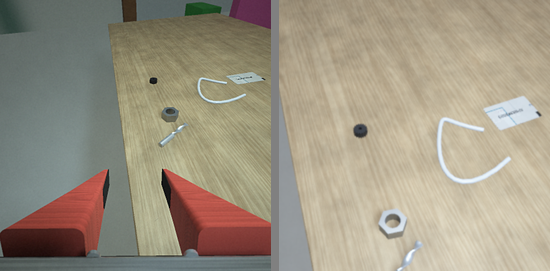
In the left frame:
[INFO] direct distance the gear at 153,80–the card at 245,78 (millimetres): 260
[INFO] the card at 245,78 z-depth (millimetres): 498
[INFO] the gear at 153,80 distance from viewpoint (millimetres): 492
